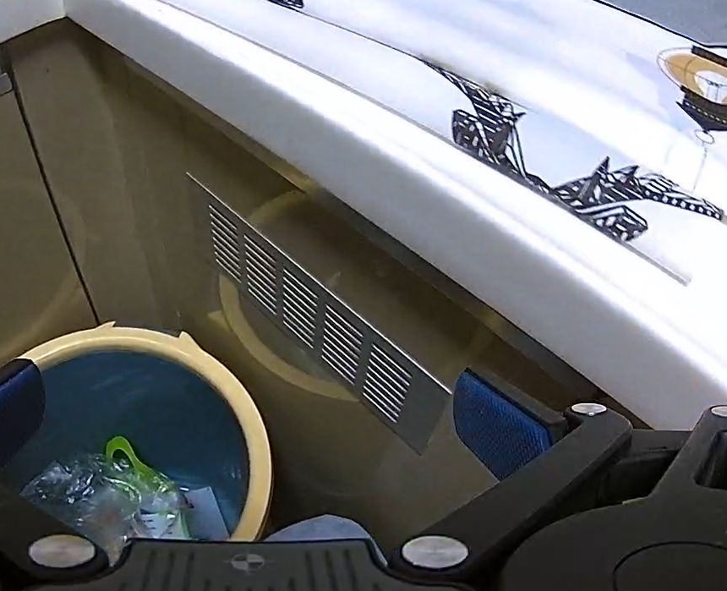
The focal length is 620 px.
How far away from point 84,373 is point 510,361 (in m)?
0.456

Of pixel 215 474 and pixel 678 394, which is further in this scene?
pixel 215 474

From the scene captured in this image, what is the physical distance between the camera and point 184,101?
360 millimetres

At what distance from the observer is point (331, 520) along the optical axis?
1.699 feet

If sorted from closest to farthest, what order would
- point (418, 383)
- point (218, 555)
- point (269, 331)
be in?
point (218, 555), point (418, 383), point (269, 331)

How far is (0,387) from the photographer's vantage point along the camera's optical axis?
0.106 meters

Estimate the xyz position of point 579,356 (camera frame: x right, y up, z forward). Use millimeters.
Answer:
(76, -22, 214)

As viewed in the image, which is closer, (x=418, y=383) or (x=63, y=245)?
(x=418, y=383)

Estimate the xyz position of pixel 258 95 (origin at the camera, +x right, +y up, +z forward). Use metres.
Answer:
(-0.045, 0.087, 0.265)

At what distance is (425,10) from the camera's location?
0.277 meters

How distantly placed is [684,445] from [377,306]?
0.838 ft

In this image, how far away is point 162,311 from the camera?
0.649 metres

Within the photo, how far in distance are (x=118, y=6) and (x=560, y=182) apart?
0.843 ft

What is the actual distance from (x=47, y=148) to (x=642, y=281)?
42.5 cm

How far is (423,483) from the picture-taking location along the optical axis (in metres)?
0.417

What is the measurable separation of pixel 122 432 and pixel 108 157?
0.329 meters

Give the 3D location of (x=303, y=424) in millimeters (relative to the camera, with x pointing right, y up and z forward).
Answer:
(-48, -108, 524)

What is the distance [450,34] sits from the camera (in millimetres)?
261

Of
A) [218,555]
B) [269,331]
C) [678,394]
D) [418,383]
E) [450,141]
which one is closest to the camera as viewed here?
[218,555]

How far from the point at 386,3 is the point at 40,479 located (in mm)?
616

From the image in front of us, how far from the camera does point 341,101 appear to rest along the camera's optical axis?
246 mm

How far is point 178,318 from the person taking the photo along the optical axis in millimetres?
622

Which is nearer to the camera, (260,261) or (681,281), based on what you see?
(681,281)
